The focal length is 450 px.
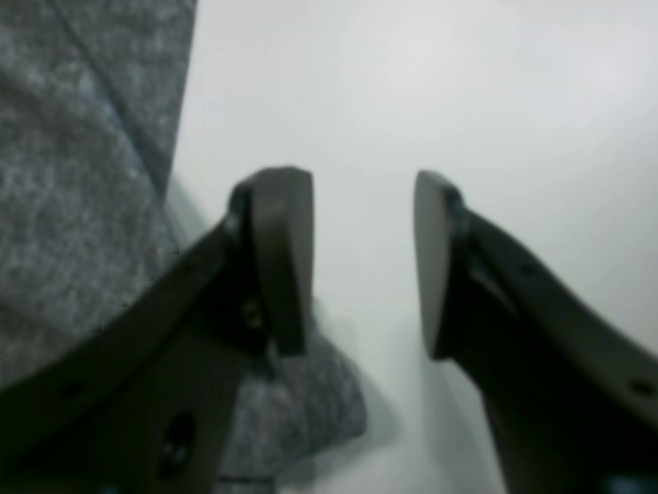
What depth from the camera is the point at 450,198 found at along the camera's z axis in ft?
0.285

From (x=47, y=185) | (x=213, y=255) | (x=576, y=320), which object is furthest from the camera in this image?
(x=47, y=185)

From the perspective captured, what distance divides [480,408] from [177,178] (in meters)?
0.158

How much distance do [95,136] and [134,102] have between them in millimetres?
20

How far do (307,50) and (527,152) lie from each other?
11.0 centimetres

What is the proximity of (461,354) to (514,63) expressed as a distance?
0.543 feet

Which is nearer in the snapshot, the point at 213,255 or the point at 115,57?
the point at 213,255

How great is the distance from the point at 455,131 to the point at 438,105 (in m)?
0.014

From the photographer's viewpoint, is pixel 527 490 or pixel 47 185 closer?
pixel 527 490

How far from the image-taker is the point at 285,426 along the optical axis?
0.169 meters

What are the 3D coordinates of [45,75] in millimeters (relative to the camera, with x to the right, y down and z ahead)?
(-106, -64, 172)

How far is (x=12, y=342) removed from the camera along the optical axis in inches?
6.52

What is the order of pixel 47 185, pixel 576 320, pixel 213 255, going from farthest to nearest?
pixel 47 185, pixel 213 255, pixel 576 320

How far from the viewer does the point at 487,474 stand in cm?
18.8

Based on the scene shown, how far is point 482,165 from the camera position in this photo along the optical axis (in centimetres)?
19.6

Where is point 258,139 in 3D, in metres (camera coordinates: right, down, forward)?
(-0.028, -0.044, 0.184)

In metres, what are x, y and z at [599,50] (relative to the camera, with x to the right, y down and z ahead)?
(0.134, -0.097, 0.208)

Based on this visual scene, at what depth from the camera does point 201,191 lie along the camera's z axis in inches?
7.07

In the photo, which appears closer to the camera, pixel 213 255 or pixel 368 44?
pixel 213 255

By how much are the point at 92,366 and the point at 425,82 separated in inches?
6.98

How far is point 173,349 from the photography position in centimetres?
6.9

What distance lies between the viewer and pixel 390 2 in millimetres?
196

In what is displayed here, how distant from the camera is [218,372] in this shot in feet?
0.279
